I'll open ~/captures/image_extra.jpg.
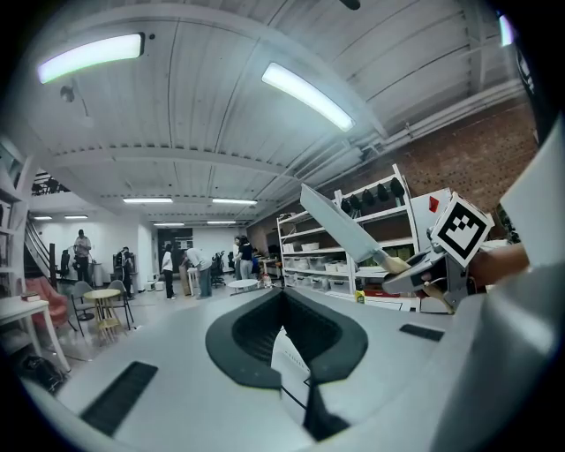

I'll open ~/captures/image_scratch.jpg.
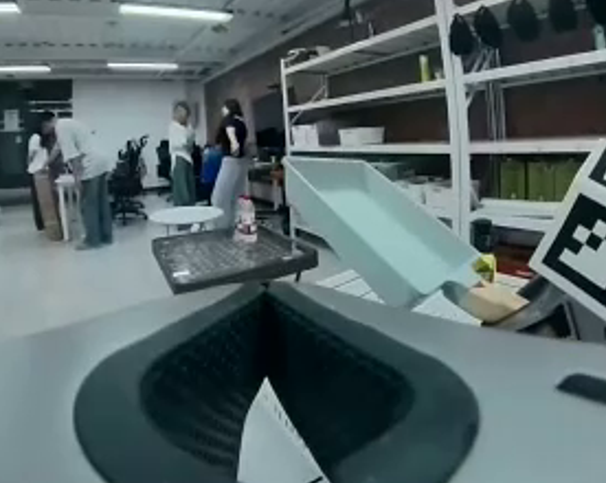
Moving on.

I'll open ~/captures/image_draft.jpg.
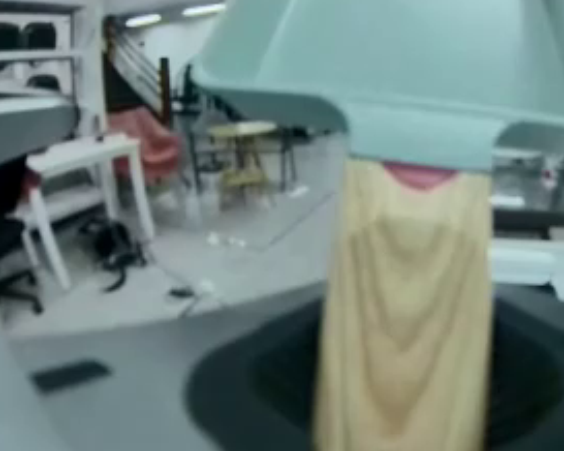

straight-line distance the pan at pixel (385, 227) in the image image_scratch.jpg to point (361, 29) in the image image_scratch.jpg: 2.78 metres.
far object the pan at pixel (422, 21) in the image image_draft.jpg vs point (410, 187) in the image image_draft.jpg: The pan at pixel (422, 21) in the image image_draft.jpg.
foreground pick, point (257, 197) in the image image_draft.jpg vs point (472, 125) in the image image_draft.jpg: Point (472, 125) in the image image_draft.jpg.
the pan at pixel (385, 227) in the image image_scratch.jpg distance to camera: 0.42 metres.
